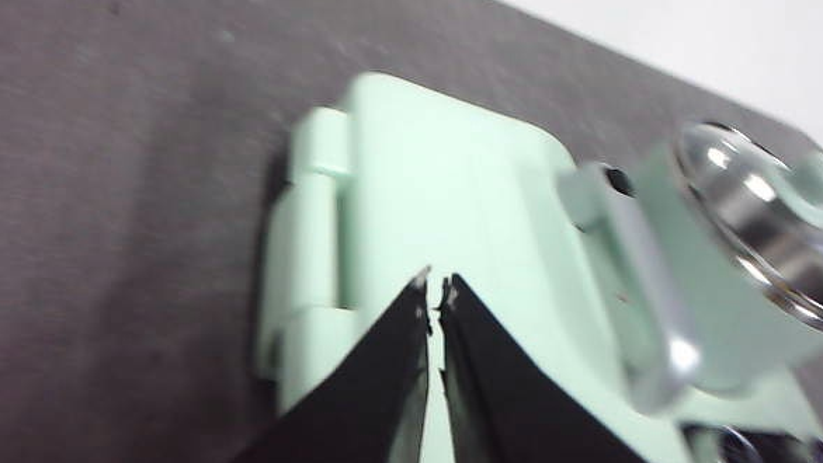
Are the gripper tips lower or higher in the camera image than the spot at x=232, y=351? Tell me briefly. In the camera image, the gripper tips appear higher than the spot at x=232, y=351.
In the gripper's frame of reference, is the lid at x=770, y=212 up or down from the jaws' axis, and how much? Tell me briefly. Move 97mm down.
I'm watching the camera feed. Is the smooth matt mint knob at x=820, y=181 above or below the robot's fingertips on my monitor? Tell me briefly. In the 2D image, the smooth matt mint knob at x=820, y=181 is above the robot's fingertips.
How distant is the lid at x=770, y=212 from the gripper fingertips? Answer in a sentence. From the end effector fingertips to the lid at x=770, y=212 it is 316mm.
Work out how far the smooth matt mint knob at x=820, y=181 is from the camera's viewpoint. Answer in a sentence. The smooth matt mint knob at x=820, y=181 has a depth from the camera of 368mm.
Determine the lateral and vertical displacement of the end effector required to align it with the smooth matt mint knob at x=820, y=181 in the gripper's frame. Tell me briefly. The gripper should go 220mm right and 78mm down.
